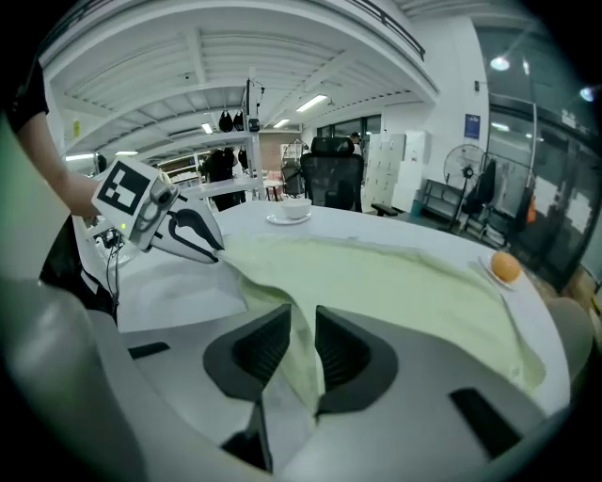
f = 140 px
The distance from the camera to point (x=401, y=162) comes out to 91 in.
Looking at point (x=278, y=322) and point (x=358, y=195), the camera sits closer to point (x=278, y=322).
Point (x=401, y=162) and point (x=395, y=141) are 19 in apart.
Point (x=345, y=353) and point (x=372, y=158) differ in depth, and the closer of them is point (x=345, y=353).
